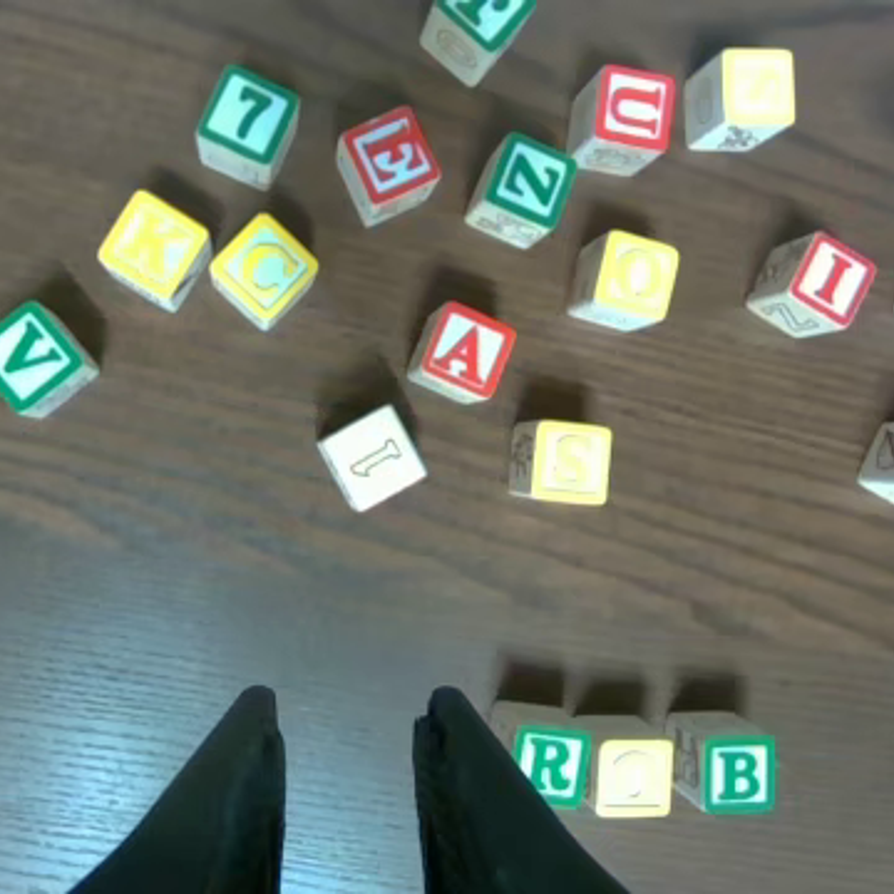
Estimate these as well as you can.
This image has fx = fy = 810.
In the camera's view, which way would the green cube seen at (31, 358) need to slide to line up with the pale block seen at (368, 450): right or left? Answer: right
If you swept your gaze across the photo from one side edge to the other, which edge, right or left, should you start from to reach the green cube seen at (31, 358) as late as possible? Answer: right
